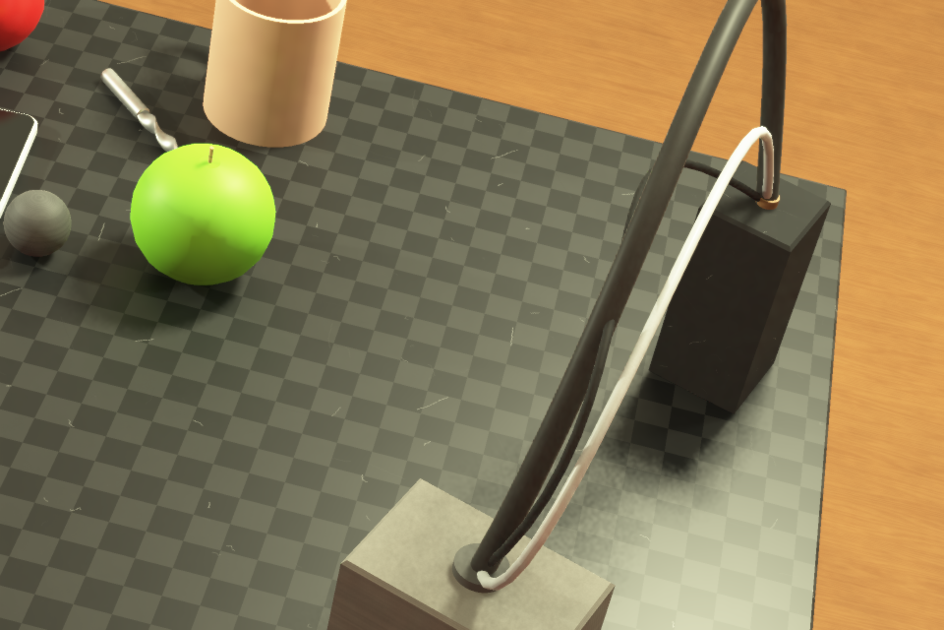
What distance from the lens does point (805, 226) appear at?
4.083 feet

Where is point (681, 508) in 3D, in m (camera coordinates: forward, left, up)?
(1.241, -0.115, -0.106)

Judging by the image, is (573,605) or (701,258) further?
(701,258)

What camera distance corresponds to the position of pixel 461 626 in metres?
1.031

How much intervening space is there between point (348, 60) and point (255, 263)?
1390 millimetres

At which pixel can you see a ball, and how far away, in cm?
(37, 222), 127.7 cm

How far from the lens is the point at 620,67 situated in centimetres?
275.4

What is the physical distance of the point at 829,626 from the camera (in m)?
2.102

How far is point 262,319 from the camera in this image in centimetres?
129.7

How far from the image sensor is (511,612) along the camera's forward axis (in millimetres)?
1042

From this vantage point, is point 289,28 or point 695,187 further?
point 695,187

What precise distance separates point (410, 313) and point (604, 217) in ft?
0.560

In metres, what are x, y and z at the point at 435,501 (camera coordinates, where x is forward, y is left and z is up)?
(1.088, 0.018, -0.090)

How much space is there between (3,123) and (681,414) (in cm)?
45.0

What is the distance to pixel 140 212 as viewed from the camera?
127.4 centimetres

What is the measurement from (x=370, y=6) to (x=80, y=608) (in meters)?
1.727

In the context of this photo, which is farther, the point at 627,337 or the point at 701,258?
the point at 627,337

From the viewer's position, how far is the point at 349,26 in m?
2.715
